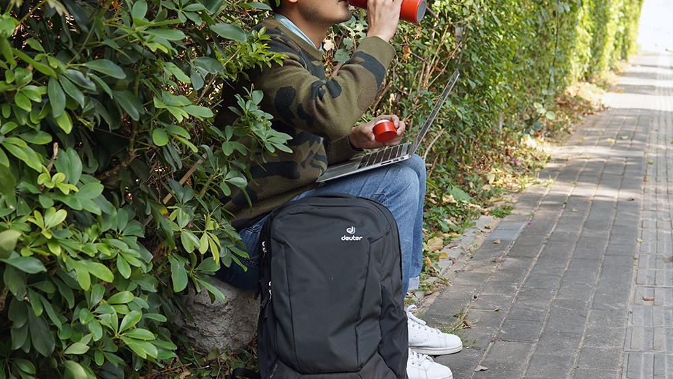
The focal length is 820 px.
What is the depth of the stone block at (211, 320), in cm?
322.1
